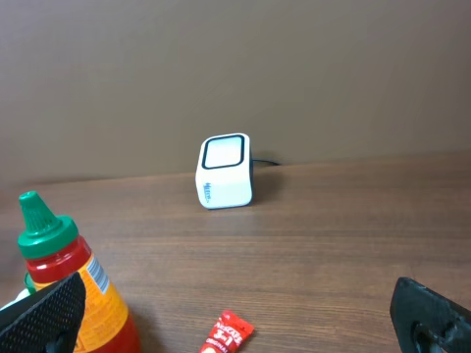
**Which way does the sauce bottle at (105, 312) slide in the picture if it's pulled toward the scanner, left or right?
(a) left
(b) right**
(b)

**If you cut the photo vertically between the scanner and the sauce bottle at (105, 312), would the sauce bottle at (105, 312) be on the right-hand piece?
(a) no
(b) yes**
(a)

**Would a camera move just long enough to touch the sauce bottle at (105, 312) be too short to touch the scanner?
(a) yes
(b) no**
(a)

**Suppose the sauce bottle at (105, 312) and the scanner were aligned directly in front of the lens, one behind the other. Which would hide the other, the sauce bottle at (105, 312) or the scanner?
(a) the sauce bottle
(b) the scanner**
(a)

